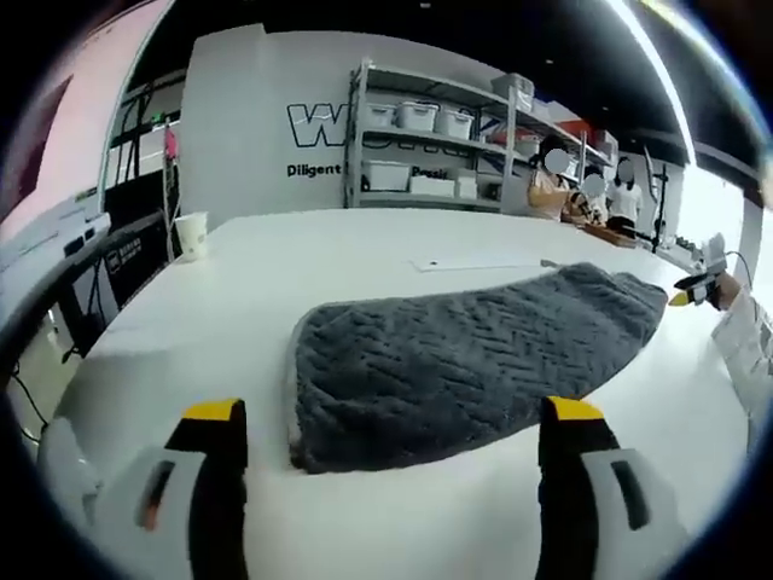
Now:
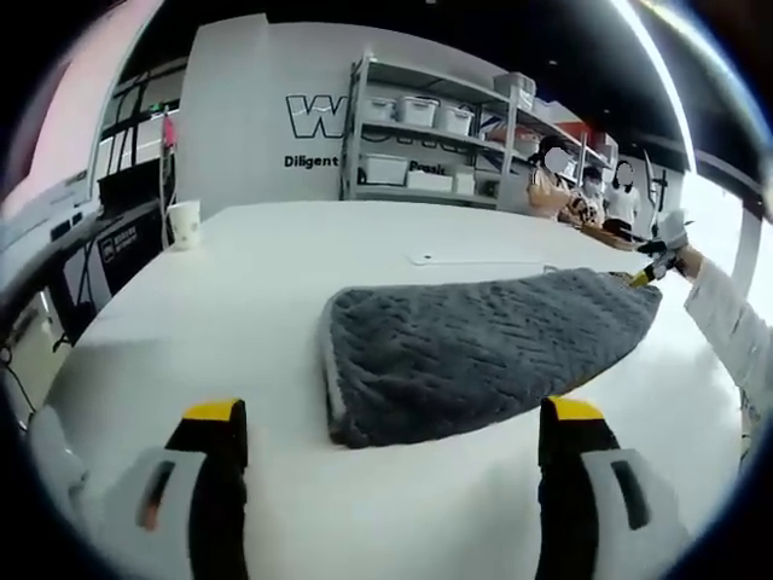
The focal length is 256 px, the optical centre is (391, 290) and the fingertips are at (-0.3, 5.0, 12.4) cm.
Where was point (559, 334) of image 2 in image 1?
[550, 347]
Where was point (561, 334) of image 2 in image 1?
[551, 347]
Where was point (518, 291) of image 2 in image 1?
[507, 300]
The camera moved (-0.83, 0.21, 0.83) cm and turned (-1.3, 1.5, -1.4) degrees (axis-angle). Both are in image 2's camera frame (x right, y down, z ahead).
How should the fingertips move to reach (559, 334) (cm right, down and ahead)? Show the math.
In image 1: (550, 347)
Lens distortion: too large to triangulate
Estimated depth ≈ 20.7 cm
Right of the camera ≈ 16.4 cm
Down from the camera ≈ 4.2 cm
Offset = (right, down, depth) - fingertips = (16.4, 4.2, 20.7) - (-0.3, 5.0, 12.4) = (16.7, -0.8, 8.3) cm
Between the fingers? no
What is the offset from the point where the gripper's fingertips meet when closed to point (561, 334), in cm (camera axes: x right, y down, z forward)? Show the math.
In image 1: (551, 347)
Lens distortion: too large to triangulate
Estimated depth ≈ 20.7 cm
Right of the camera ≈ 16.5 cm
Down from the camera ≈ 4.2 cm
Offset = (right, down, depth) - fingertips = (16.5, 4.2, 20.7) - (-0.3, 5.0, 12.4) = (16.8, -0.8, 8.3) cm
Between the fingers? no
